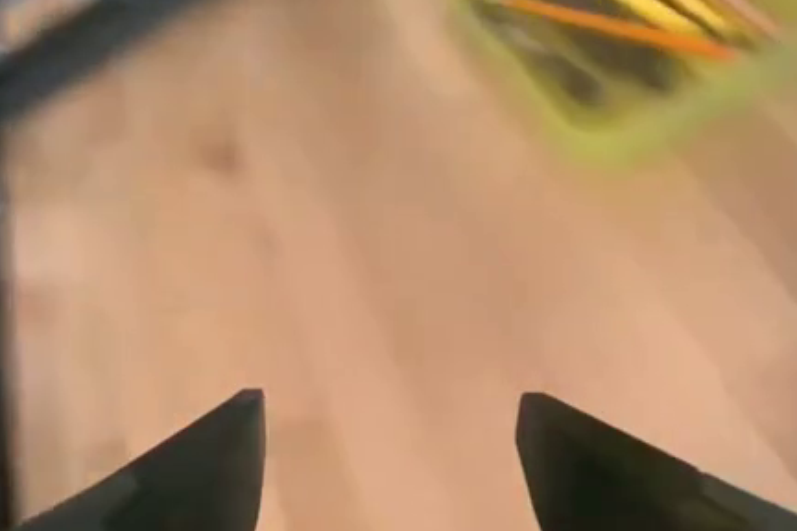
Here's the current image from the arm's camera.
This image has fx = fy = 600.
Q1. Along the gripper's axis, how far is the box at (631, 59) ahead of the jaws? Answer in m. A rough figure will do. Number only.
A1. 0.29

Q2. What's the left-right separation from the fingertips to the box at (631, 59)? Answer in m. A rough figure will do. Number only. Use signs: + is right.
A2. 0.17

Q3. up or down, tool frame, gripper line to the box at (631, 59), how far
Answer in m. A rough figure will do. Number only. Positive means down.
A3. -0.07

